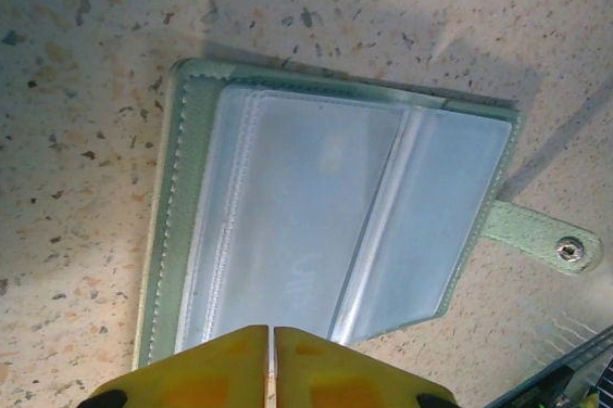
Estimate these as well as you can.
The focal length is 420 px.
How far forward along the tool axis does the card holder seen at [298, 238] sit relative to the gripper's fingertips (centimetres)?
~3.9 centimetres
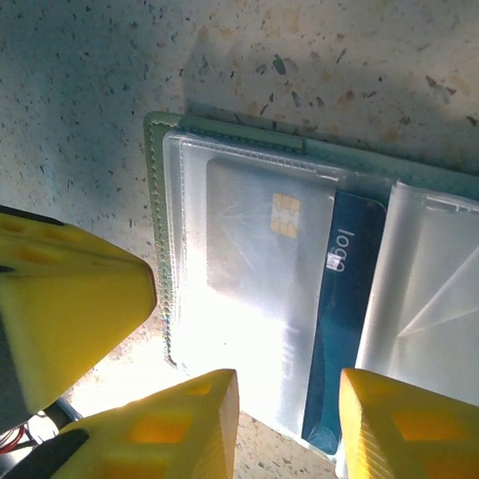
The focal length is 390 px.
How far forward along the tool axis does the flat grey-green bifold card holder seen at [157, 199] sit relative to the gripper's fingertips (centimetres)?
~6.8 centimetres
